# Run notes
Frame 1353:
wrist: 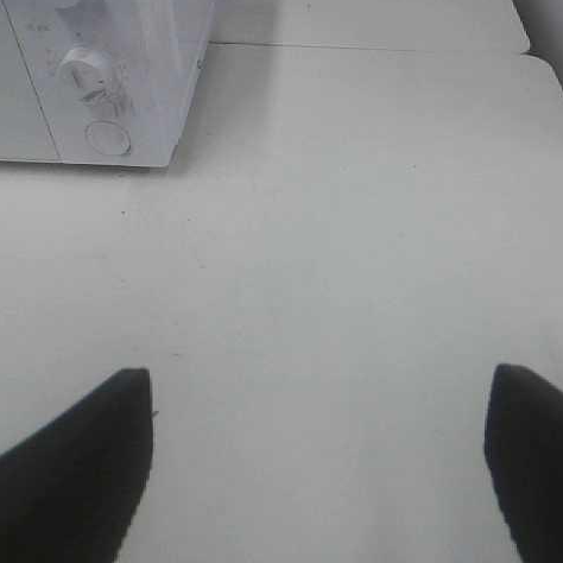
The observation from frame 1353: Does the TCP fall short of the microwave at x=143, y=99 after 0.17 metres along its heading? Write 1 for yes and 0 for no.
1
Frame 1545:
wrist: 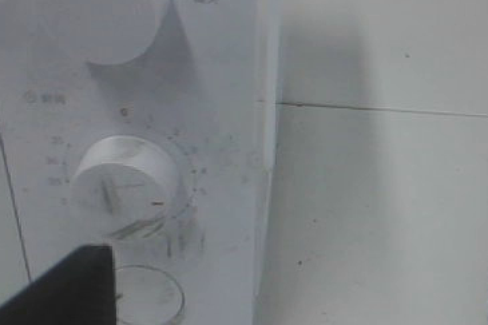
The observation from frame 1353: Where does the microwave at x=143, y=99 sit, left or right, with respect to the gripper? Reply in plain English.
Easy: left.
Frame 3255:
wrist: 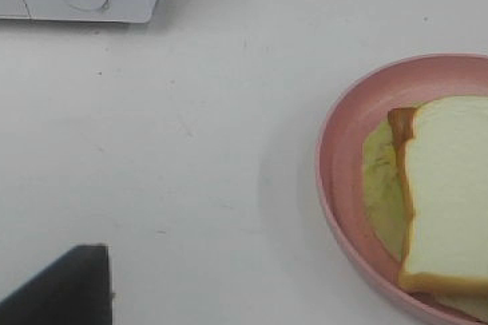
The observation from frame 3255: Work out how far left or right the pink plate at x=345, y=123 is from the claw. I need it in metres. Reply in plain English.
Roughly 0.033 metres right for the pink plate at x=345, y=123.
